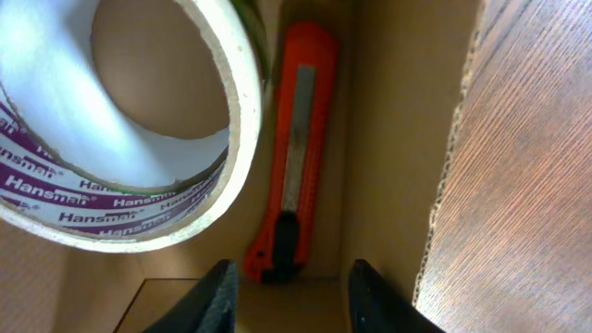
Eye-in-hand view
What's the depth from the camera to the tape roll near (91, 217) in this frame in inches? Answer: 3.8 inches
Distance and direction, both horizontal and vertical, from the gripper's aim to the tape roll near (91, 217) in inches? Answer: left by 2.6 inches / up by 0.6 inches
